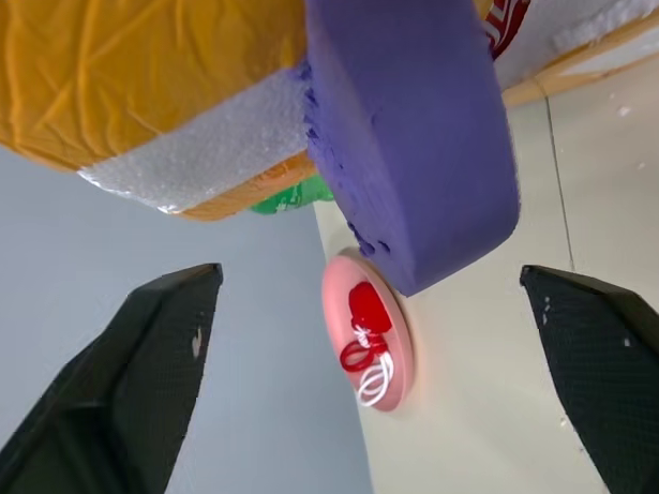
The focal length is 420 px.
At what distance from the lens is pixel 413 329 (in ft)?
1.423

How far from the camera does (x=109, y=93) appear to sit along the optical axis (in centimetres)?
6.8

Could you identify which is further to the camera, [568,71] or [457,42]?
[568,71]

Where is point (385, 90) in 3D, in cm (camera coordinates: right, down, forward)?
(0.9, -2.5, 6.7)

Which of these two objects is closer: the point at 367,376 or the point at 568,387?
the point at 568,387

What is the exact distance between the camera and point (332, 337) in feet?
1.892

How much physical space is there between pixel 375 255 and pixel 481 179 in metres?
0.046

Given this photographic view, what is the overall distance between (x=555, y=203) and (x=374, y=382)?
331 mm

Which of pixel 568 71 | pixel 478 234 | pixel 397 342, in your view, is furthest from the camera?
pixel 397 342

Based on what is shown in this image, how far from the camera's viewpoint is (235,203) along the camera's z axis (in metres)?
0.131

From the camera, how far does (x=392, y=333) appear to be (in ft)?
1.505

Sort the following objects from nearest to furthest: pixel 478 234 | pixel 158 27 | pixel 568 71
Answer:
pixel 158 27, pixel 478 234, pixel 568 71

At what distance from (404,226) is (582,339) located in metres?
0.041

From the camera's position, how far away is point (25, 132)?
7.1 centimetres

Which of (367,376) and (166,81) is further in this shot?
(367,376)

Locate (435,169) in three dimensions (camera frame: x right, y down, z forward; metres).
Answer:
(0.018, -0.013, 0.073)

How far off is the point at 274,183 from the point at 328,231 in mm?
458

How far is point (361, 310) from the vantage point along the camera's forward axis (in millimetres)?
457

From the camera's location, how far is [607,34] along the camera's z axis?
0.119 m

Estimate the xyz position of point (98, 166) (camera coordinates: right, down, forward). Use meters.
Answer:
(-0.045, -0.016, 0.083)

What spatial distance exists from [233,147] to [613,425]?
3.62 inches

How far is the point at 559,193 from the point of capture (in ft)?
0.818

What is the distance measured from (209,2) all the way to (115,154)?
0.114 feet
